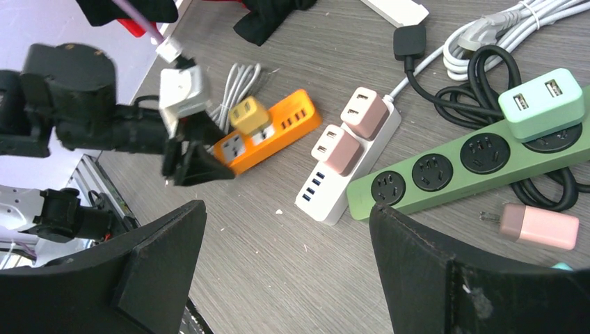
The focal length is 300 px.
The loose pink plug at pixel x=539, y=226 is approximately 28 millimetres in width.
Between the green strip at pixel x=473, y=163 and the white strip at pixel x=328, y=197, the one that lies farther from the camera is the white strip.
